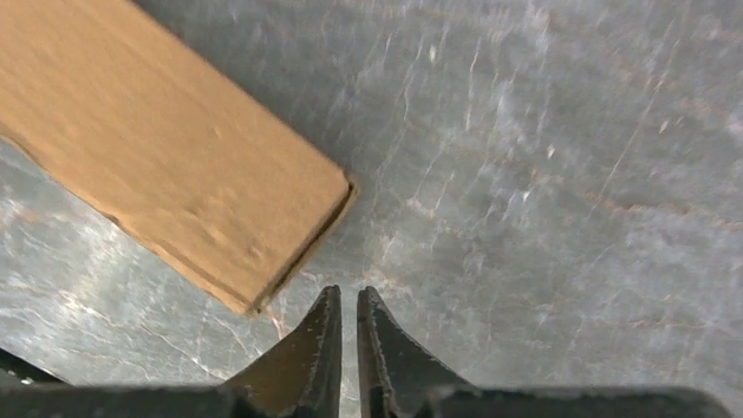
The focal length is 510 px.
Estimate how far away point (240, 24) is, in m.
0.23
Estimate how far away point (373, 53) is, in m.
0.23
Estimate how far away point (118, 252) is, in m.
0.24
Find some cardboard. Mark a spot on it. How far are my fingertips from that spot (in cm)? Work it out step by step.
Where the fingertips would meet: pixel (348, 296), depth ≈ 15.0 cm
Cardboard: pixel (7, 25), depth ≈ 13.0 cm
Ahead = object depth - fingertip depth = 13.0 - 15.0 = -2.0 cm
Right of the fingertips ≈ -8.8 cm
Down from the fingertips ≈ -7.2 cm
Total distance = √(ahead² + right² + down²) = √((-2.0)² + (-8.8)² + (-7.2)²) = 11.5 cm
